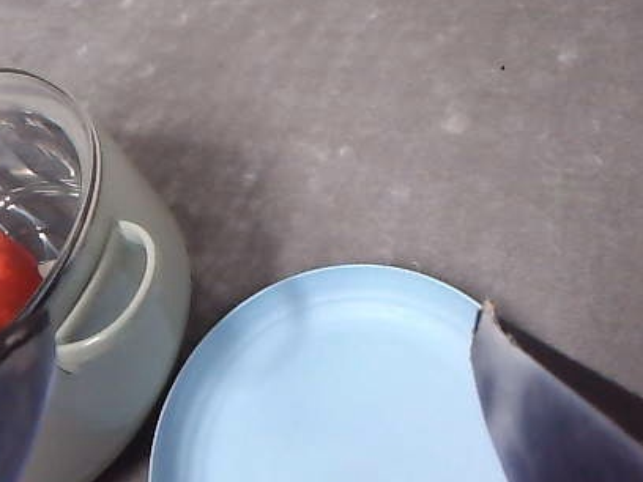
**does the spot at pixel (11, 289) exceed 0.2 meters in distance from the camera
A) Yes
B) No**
A)

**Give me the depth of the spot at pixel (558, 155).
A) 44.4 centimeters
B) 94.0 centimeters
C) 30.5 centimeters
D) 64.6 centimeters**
A)

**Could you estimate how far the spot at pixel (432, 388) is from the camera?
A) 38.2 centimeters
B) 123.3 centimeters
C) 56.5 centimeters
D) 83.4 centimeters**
A)

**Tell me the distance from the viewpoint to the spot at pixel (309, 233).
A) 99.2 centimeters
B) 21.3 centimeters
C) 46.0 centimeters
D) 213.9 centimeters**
C)

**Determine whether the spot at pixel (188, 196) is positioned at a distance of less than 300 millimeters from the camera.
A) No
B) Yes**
A)

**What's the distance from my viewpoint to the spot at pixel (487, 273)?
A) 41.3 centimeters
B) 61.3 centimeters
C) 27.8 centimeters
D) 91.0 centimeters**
A)

